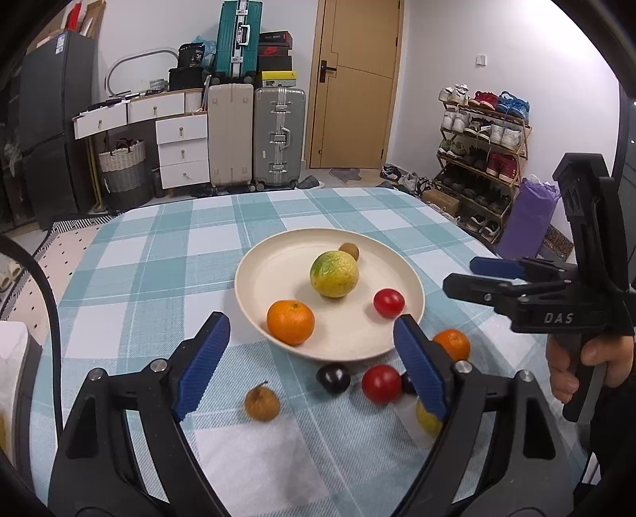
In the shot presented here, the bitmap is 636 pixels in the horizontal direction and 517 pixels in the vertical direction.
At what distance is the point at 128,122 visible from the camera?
1197 mm

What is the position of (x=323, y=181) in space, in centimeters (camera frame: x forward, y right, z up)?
(234.6, 12.1, 67.1)

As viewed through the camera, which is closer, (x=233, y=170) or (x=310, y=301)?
(x=310, y=301)

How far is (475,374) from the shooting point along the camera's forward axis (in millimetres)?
63

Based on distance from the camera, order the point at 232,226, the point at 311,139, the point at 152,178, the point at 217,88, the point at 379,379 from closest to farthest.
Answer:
the point at 379,379 < the point at 232,226 < the point at 217,88 < the point at 152,178 < the point at 311,139

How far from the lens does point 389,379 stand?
0.194m

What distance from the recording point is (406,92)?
7.583 feet

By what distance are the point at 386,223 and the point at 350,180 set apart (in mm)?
2059

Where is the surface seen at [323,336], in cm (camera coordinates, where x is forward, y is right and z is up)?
(26.6, 1.4, -9.9)

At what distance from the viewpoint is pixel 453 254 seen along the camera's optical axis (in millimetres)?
448

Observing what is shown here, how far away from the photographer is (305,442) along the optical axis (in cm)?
16.6

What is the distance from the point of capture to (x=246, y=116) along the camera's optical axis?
1564 millimetres

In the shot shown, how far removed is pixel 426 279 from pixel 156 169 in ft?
6.812

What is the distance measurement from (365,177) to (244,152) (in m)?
1.447

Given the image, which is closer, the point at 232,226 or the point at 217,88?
the point at 232,226

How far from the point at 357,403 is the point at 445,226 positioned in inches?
19.96

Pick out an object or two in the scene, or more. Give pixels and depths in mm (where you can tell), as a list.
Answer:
- small brown longan [349, 251]
- red tomato [388, 303]: 283 mm
- cream plate [274, 259]: 366 mm
- shoe rack [481, 159]: 1568 mm
- yellow-green citrus [334, 275]: 279 mm

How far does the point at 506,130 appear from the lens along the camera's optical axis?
123.0 cm
